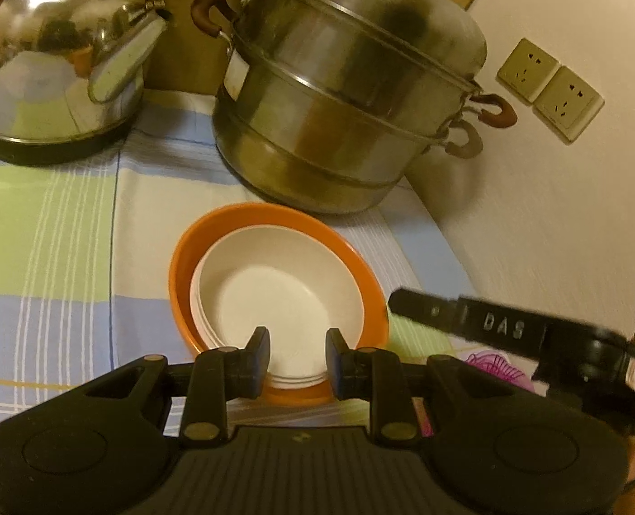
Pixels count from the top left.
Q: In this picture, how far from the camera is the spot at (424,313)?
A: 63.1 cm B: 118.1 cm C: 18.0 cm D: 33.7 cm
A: C
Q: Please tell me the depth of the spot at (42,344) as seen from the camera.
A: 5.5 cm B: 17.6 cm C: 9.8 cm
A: B
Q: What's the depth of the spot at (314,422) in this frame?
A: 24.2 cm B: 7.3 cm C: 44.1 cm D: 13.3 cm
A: A
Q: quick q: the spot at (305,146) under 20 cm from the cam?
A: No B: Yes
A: A
